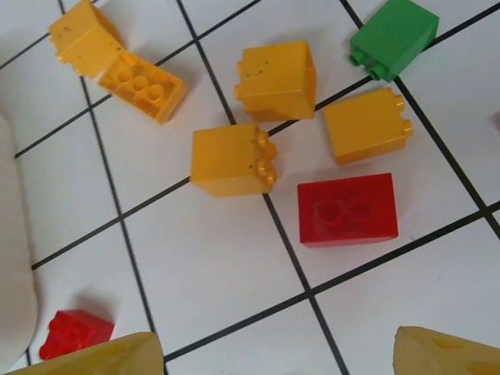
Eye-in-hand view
What's the left-right separation from the fingertips to the orange-yellow brick at (x=141, y=84) (cm)?
left 8.9 cm
How big is the sideways gap from the hand to the green lego at (x=400, y=30), and which way (cm)?
right 7.2 cm
if the hand moves 25 cm straight ahead, does it still fall short of the green lego at (x=400, y=30)
Return a boolean.
false
Tell me whether the orange-yellow lego at (x=275, y=89) is above or below the gripper axis in the wrist view, and how far. Report lengths in cm.
up 4.9 cm
How much farther forward along the gripper's axis is the orange-yellow lego at (x=275, y=89) than the fingertips (cm)?
13.8 cm
Identify whether the end effector should move up or down in the wrist image to point at the orange-yellow brick at (x=141, y=84).
up
